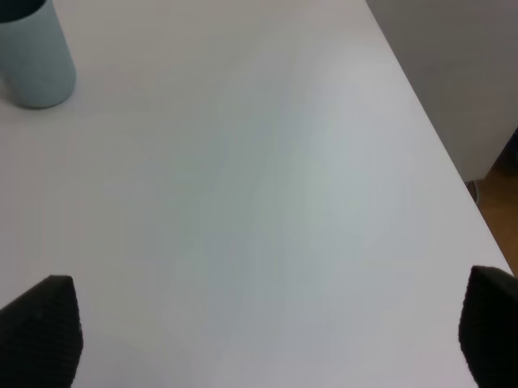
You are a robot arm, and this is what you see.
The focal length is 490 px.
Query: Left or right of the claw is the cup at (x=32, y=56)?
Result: Left, that's it.
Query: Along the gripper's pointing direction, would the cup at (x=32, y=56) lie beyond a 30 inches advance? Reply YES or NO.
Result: NO.
